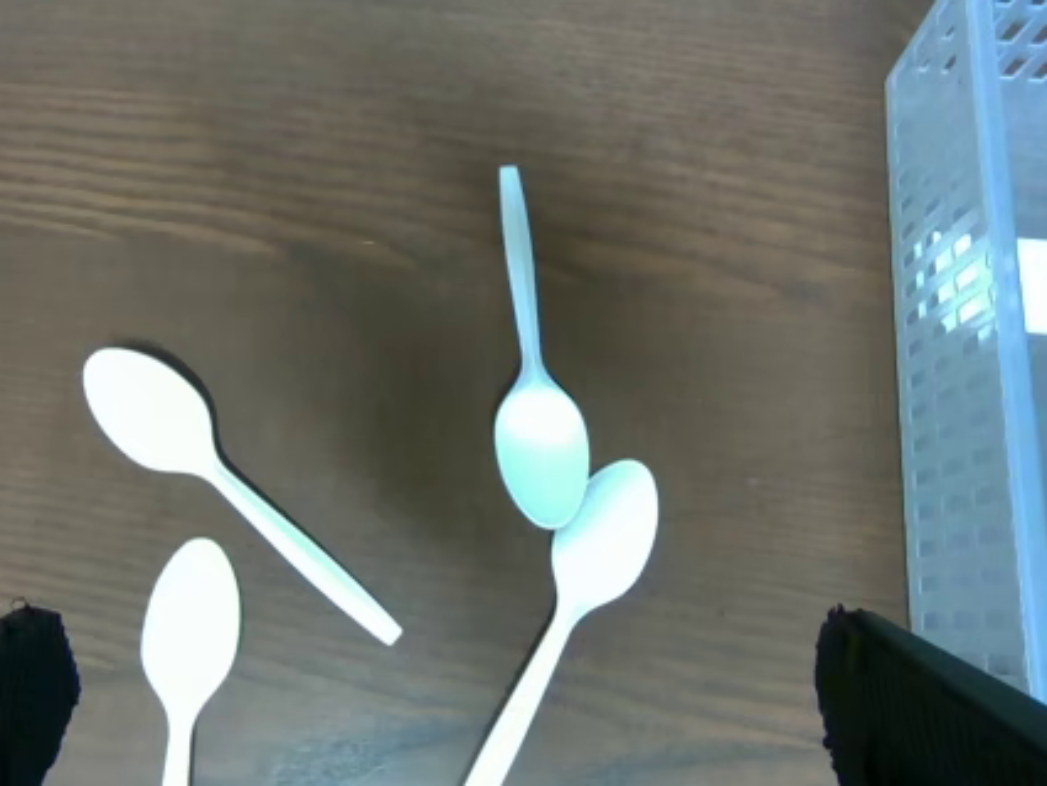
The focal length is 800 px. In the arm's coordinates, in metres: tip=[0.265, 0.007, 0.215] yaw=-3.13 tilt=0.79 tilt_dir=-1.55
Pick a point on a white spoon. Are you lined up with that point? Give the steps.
White spoon: at (195, 604)
Spot straight below the gripper: (435, 648)
Gap right in the image ≈ -0.094 m
Gap up in the image ≈ 0.015 m
Image right, in the arm's axes = (cos(yaw), sin(yaw)) = (cos(-3.13), sin(-3.13)) = (-1.000, -0.012)
Image up, in the arm's axes = (-sin(yaw), cos(yaw)) = (0.012, -1.000)
Move = gap right × image right + gap up × image up = -0.094 × (-1.000, -0.012) + 0.015 × (0.012, -1.000) = (0.094, -0.014) m
Goal = tip + move = (0.265, 0.007) + (0.094, -0.014) = (0.359, -0.007) m
Distance to move = √(0.094² + (-0.014)²) = 0.095 m
Lined up (within 0.02 m)? 0.095 ≥ 0.02, so no
